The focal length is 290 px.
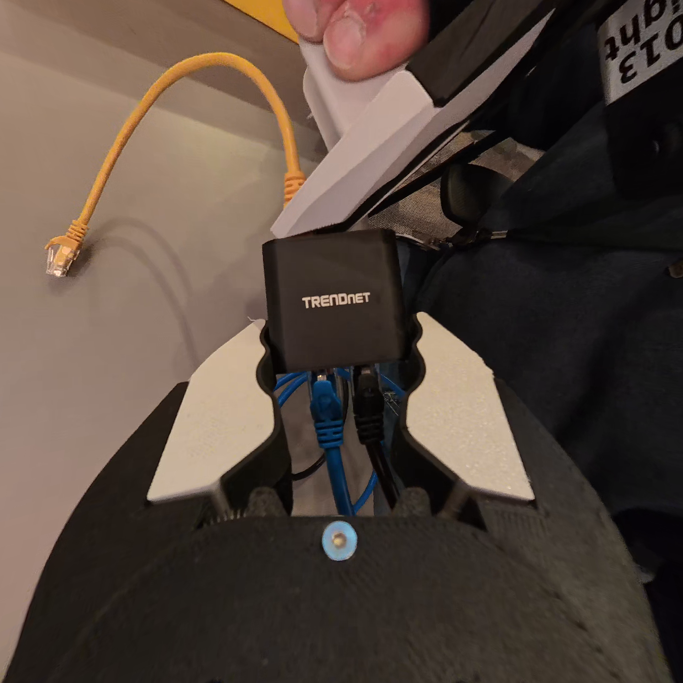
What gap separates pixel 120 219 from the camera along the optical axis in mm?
221

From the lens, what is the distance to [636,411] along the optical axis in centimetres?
21.0

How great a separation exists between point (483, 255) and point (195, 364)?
11.90 inches

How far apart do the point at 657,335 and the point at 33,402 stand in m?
0.438

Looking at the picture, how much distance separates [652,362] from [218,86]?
1.388 ft

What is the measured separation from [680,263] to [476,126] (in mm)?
260

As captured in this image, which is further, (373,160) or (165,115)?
(165,115)

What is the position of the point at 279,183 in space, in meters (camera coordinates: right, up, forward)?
(-0.062, 0.159, 0.289)

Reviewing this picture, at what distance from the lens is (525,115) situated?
1.005ft

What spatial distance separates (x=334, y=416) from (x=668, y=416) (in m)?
0.250

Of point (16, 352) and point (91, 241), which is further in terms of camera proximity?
point (91, 241)

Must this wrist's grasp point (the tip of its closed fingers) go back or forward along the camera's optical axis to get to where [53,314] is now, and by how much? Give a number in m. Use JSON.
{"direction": "forward", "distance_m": 0.056}

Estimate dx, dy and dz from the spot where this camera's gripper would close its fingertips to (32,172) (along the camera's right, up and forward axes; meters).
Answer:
(-0.212, 0.105, 0.054)

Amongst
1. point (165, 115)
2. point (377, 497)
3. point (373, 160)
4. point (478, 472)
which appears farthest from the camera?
point (377, 497)

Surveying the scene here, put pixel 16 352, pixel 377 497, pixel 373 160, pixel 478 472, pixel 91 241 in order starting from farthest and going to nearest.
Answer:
pixel 377 497 → pixel 91 241 → pixel 16 352 → pixel 373 160 → pixel 478 472

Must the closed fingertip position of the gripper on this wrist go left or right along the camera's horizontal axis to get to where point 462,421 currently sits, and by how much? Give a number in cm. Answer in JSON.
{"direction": "right", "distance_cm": 3.1}

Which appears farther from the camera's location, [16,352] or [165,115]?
[165,115]

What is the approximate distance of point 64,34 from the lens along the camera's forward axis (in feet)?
0.683

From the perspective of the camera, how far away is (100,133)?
0.217 meters

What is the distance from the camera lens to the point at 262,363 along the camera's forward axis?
0.097 meters

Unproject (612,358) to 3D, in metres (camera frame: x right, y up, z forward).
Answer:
(0.209, -0.013, 0.222)

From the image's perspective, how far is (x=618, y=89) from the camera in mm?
123

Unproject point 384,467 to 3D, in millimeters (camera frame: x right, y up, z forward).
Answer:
(17, -50, 112)

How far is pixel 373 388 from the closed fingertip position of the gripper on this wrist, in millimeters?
46

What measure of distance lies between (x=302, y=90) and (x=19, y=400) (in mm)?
370

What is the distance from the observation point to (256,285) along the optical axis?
272 millimetres

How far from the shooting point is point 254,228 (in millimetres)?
274
